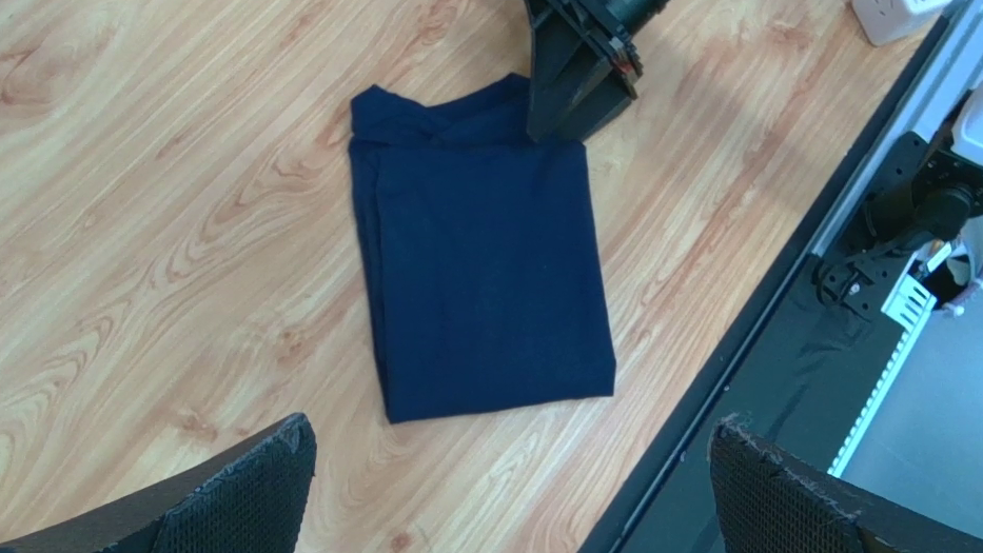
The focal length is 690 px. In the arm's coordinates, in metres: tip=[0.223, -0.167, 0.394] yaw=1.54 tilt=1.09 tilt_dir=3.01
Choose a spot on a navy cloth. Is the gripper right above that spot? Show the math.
Navy cloth: pixel (472, 196)
Spot straight below the gripper: (413, 471)
Offset right in the picture ≈ 0.039 m
Offset up in the picture ≈ 0.222 m
Picture right, in the arm's axes = (cos(yaw), sin(yaw)) = (cos(1.54), sin(1.54)) = (0.031, 1.000)
Picture up, in the arm's axes = (-sin(yaw), cos(yaw)) = (-1.000, 0.031)
Move = offset right · picture right + offset up · picture up = 0.039 · (0.031, 1.000) + 0.222 · (-1.000, 0.031) = (-0.221, 0.046) m
Target = tip + move = (0.223, -0.167) + (-0.221, 0.046) = (0.002, -0.121) m
Distance to move = √((-0.221)² + 0.046²) = 0.226 m
Lined up (within 0.02 m)? 0.226 ≥ 0.02, so no
